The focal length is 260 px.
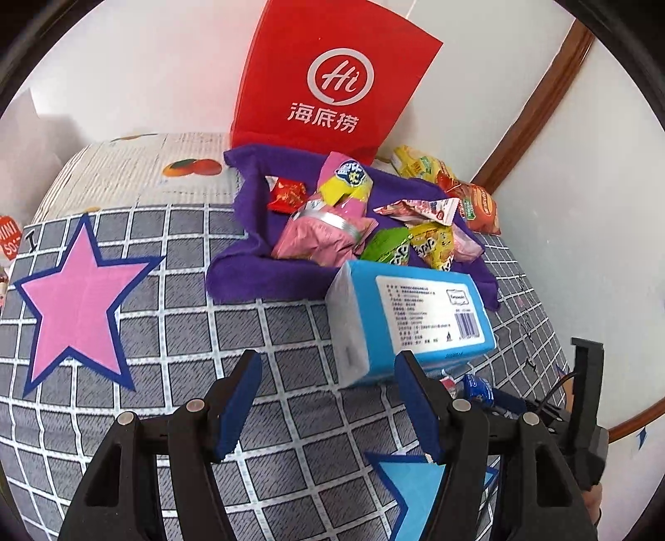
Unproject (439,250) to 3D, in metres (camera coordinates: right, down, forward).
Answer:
(0.140, -0.048, 0.297)

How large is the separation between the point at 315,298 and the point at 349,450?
13.5 cm

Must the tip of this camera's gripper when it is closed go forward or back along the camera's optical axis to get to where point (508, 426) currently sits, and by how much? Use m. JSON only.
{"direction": "back", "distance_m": 0.069}

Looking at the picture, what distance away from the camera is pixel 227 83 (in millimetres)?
279

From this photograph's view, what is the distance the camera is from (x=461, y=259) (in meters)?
0.34

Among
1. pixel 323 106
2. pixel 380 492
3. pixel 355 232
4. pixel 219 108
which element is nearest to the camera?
pixel 380 492

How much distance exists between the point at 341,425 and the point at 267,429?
5.7cm

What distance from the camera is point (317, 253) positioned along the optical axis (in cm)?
22.8

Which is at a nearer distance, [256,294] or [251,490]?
[251,490]

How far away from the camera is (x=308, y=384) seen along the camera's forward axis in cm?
18.8

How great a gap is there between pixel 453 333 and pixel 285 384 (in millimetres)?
142

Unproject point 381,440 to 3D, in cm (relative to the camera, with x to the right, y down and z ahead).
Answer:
(4.4, 12.4, 18.0)

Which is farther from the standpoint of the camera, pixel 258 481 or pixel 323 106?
pixel 323 106

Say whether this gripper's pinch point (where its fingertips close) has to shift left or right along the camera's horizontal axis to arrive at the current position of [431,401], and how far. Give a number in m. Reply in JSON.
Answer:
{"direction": "right", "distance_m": 0.036}

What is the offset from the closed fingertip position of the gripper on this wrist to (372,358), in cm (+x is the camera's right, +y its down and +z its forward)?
(2.9, 1.0, 2.9)

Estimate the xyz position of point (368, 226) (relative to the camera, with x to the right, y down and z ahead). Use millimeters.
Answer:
(41, -62, 249)

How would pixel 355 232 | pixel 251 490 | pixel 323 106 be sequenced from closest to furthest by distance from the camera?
1. pixel 251 490
2. pixel 355 232
3. pixel 323 106

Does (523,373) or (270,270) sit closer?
(270,270)

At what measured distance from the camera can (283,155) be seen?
30.4 centimetres

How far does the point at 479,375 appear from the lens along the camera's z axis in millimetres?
253

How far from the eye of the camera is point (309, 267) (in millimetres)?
205

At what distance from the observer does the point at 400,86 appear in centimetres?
25.7

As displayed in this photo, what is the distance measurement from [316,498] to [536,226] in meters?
0.78

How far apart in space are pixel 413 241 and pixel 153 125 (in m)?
0.45

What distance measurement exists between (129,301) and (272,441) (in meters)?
0.16

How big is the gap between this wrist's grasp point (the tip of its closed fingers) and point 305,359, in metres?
0.07

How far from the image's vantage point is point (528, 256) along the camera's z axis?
559 millimetres
